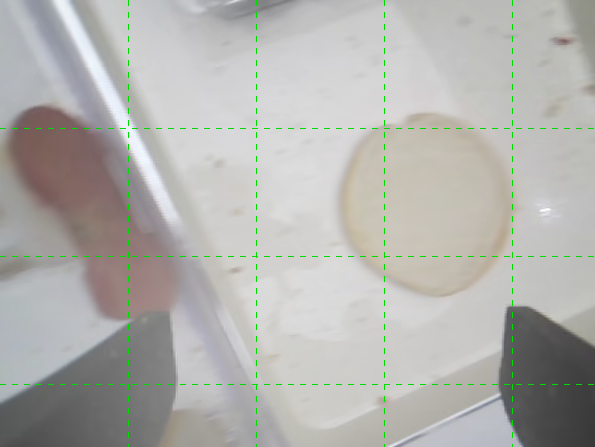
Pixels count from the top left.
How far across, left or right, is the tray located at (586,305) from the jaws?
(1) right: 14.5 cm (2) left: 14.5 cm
(1) right: 14.5 cm

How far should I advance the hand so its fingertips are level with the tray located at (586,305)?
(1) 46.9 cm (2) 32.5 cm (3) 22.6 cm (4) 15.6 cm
(4) 15.6 cm

